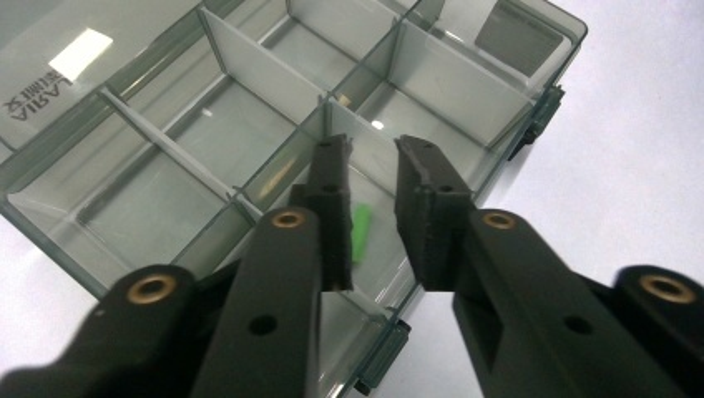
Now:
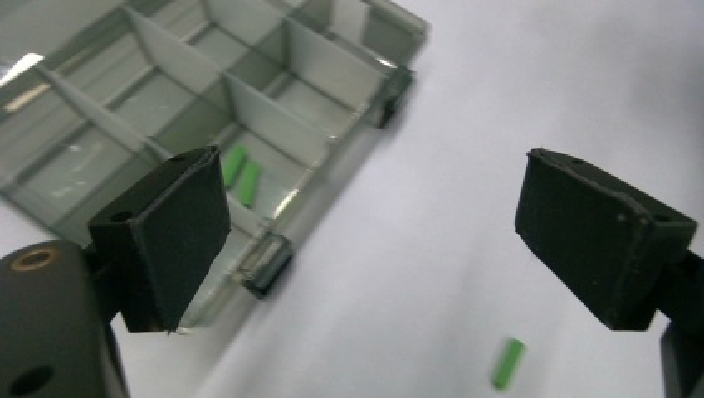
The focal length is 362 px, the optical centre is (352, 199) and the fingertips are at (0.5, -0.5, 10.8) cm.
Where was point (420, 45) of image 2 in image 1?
[571, 55]
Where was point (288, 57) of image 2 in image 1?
[390, 65]
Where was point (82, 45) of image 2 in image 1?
[151, 60]
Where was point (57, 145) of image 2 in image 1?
[121, 175]
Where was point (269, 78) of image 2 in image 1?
[367, 93]
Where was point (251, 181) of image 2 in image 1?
[362, 230]
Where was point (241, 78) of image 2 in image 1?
[343, 101]
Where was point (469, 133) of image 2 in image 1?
[613, 165]
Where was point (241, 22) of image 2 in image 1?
[333, 18]
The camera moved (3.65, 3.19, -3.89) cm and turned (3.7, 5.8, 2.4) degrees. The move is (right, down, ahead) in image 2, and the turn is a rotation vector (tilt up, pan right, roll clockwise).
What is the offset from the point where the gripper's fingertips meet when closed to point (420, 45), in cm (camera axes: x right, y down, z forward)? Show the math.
In image 1: (571, 55)
Lens distortion: small
With the camera's turn undone = (571, 55) rotated by (-3.7, -5.8, -2.4) degrees = (514, 80)
Shift in x = 514 - 420 = 94 px
Pixels from centre = 514 - 352 = 162 px
Depth = (focal length · move right - pixels from centre · move ahead) / shift = (362 · 3.65 - 162 · (-3.89)) / 94 = (1321.3 - (-630.18)) / 94 = 1951.48 / 94 = 20.8 cm
Right of the camera = (x - centre x) · depth / focal length = (420 - 352) · 20.8 / 362 = 3.9 cm
Down from the camera = (y - centre y) · depth / focal length = (45 - 199) · 20.8 / 362 = -8.8 cm
From the fingertips = (right, down, depth) - fingertips = (3.9, -8.8, 20.8) - (0.5, -0.5, 10.8) = (3.4, -8.3, 10.0) cm
Between the fingers? no
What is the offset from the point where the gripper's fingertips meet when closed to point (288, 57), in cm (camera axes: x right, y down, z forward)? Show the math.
In image 1: (390, 65)
Lens distortion: small
With the camera's turn undone = (390, 65) rotated by (-3.7, -5.8, -2.4) degrees = (348, 91)
Shift in x = 348 - 288 = 60 px
Pixels from centre = 348 - 352 = -4 px
Depth = (focal length · move right - pixels from centre · move ahead) / shift = (362 · 3.65 - (-4) · (-3.89)) / 60 = (1321.3 - 15.56) / 60 = 1305.74 / 60 = 21.8 cm
Right of the camera = (x - centre x) · depth / focal length = (288 - 352) · 21.8 / 362 = -3.9 cm
Down from the camera = (y - centre y) · depth / focal length = (57 - 199) · 21.8 / 362 = -8.6 cm
From the fingertips = (right, down, depth) - fingertips = (-3.9, -8.6, 21.8) - (0.5, -0.5, 10.8) = (-4.4, -8.1, 11.0) cm
Between the fingers? no
